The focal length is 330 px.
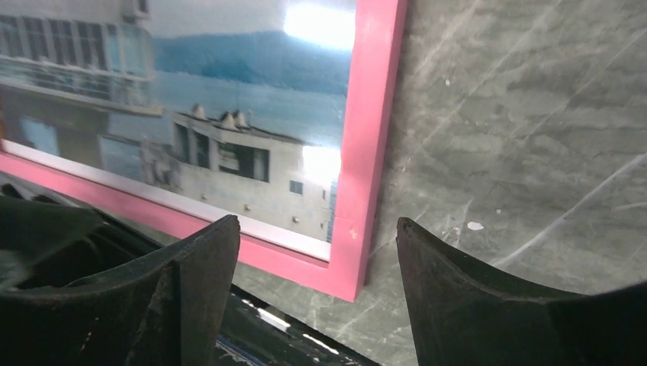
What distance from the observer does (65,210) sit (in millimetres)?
220

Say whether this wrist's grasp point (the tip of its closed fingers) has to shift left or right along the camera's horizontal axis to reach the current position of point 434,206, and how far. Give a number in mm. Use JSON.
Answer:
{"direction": "right", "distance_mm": 68}

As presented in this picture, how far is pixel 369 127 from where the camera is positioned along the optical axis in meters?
0.18

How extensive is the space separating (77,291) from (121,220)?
1.025ft

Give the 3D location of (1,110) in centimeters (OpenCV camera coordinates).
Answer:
(-35.6, -7.7, 35.6)

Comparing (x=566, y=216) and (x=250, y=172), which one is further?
(x=250, y=172)

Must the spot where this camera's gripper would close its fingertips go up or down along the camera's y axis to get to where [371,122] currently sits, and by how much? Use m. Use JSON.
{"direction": "up", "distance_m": 0.050}

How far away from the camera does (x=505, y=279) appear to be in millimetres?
78

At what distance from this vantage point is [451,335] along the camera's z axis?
8.1 cm

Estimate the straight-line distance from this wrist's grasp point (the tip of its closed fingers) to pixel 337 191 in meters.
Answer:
0.06

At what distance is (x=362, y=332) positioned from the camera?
24.7cm

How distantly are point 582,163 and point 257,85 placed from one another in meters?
0.18

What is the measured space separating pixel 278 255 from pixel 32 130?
312mm

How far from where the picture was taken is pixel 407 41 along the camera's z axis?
0.573 feet

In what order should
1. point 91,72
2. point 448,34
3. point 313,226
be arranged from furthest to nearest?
point 91,72, point 313,226, point 448,34

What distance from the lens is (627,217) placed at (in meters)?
0.16

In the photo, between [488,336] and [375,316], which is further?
[375,316]

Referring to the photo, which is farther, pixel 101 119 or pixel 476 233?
pixel 101 119

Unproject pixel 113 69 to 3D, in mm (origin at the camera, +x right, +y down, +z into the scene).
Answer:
(-171, -89, 260)

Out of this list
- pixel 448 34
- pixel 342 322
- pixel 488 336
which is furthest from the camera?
pixel 342 322

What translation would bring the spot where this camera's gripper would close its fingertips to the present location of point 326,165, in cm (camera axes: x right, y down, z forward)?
(0.4, -2.8, 5.5)

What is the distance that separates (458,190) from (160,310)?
0.16 metres

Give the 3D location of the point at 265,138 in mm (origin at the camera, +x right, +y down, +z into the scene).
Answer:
(-41, -28, 216)

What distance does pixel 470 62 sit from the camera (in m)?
0.17

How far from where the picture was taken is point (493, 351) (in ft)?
0.20

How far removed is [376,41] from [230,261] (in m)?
0.12

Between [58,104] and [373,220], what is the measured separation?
12.38 inches
